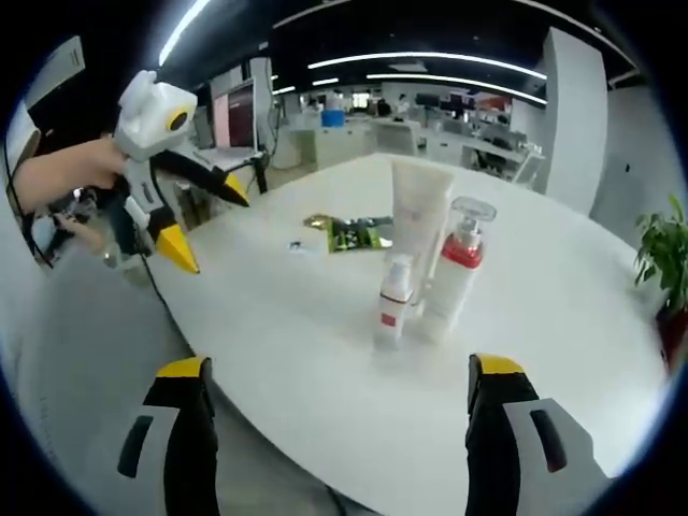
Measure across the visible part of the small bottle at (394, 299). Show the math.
Physical size ≈ 2.7 cm
Edge pixels: (380, 298), (409, 301)
Apparent size = sqrt((409 - 380)^2 + (301 - 298)^2) = 29 px
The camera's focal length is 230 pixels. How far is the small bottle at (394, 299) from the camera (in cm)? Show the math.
Distance from the camera = focal length * physical size / apparent size = 230 * 2.7 / 29 = 21.4 cm
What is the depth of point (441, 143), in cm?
197.6
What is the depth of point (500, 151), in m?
1.90
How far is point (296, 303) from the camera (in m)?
0.31
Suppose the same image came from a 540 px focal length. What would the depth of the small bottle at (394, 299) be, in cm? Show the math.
Distance from the camera = focal length * physical size / apparent size = 540 * 2.7 / 29 = 50.3 cm
